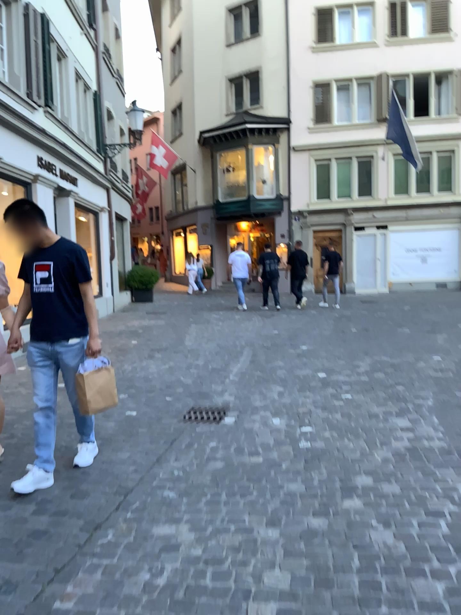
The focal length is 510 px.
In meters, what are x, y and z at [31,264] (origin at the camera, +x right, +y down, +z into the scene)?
(-1.22, -0.22, 3.17)

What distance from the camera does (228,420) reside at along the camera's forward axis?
4301 mm

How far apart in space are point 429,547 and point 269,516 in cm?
76

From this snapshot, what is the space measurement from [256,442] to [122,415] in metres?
1.35

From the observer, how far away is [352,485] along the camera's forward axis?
9.55 ft

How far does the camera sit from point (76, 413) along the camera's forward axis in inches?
125

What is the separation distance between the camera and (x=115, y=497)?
2914 millimetres

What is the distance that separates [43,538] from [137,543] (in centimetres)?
46

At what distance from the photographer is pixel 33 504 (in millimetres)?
2814

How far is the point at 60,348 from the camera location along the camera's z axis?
3.19 meters

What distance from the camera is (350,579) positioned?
6.70 ft

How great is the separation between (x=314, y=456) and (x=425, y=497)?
799mm

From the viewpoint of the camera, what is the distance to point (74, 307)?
3158mm

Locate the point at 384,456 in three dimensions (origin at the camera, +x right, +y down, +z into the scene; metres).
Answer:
(0.99, 1.00, 3.29)

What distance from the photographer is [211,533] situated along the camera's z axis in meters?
2.47

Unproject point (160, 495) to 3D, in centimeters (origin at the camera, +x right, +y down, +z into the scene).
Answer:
(-39, 111, 293)
